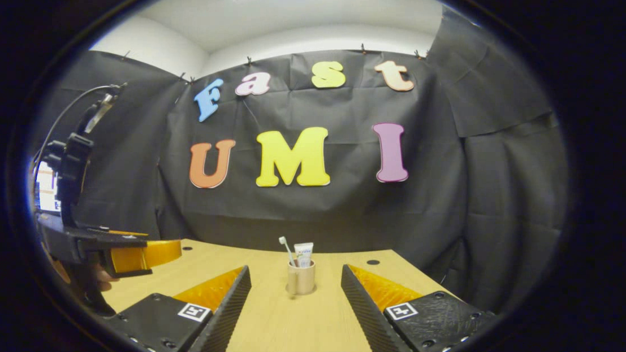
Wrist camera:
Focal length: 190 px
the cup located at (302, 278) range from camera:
16.2 inches
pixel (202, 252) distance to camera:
25.0 inches
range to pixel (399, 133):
30.3 inches
